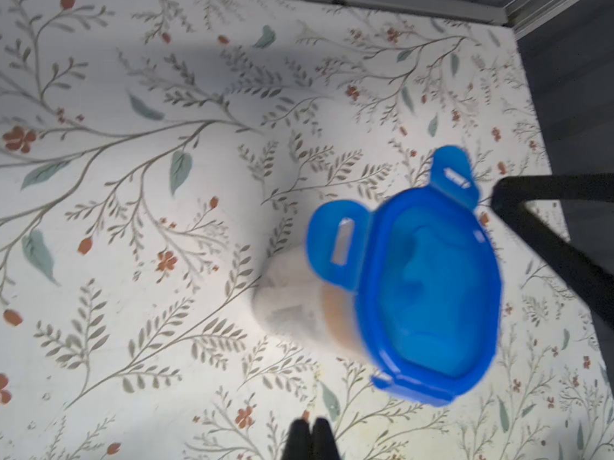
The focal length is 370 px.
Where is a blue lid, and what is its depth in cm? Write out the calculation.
Pixel: (418, 268)
Endpoints: (385, 202), (474, 385)
Size in the image = sqrt((474 - 385)^2 + (385 - 202)^2) = 203 px
Physical size ≈ 8.1 cm
Distance = focal length * physical size / size in the image = 370 * 8.1 / 203 = 14.8 cm
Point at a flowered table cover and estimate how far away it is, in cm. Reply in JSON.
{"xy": [65, 144], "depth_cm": 22.6}
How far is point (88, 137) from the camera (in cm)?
23.2
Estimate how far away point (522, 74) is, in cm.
49.5
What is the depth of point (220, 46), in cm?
28.6
